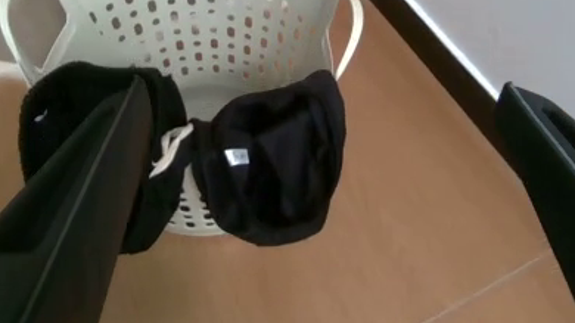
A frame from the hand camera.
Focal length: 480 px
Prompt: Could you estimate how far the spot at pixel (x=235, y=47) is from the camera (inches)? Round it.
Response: Depth: 36 in.

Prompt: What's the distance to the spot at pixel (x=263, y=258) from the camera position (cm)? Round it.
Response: I'd say 83 cm.

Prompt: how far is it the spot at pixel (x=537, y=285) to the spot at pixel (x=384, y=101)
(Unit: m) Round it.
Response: It's about 0.45 m.

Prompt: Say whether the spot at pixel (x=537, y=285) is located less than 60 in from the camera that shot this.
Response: yes

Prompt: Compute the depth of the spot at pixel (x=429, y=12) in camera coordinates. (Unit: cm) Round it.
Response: The camera is 104 cm from the spot at pixel (x=429, y=12).

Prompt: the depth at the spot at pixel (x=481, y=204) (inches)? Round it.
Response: Estimated at 35 in.

